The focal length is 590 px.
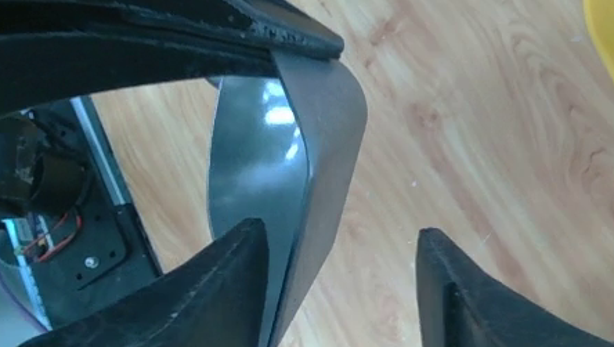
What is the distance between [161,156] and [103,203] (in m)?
0.07

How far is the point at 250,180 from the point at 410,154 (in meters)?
0.28

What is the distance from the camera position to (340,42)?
184mm

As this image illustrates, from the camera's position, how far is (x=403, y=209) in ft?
1.59

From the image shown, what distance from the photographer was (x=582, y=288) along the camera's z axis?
0.42 meters

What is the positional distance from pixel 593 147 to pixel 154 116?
0.40 m

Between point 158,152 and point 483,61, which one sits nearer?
point 483,61

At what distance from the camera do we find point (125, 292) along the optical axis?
0.56 m

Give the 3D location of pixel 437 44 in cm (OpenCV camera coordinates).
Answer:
(11.3, -11.0, 50.0)

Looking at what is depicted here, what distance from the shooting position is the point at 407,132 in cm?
49.5

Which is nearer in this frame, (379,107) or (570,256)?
(570,256)

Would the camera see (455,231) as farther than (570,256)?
Yes

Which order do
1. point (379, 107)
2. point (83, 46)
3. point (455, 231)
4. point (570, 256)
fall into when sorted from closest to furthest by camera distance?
point (83, 46), point (570, 256), point (455, 231), point (379, 107)

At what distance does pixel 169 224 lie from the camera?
56.3cm

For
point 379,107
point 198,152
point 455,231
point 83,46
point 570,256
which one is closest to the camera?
point 83,46

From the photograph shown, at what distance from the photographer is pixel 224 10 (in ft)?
0.48

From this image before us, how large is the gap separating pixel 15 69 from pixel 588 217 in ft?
1.36

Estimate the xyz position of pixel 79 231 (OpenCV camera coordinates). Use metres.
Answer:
(-0.214, 0.055, 0.585)

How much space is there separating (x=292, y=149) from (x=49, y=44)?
0.410 ft

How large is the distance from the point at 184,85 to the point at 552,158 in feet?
1.14

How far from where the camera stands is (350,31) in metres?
0.53

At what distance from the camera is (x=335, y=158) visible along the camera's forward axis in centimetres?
16.4

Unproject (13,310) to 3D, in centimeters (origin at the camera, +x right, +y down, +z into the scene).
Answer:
(-28.3, 13.3, 60.5)
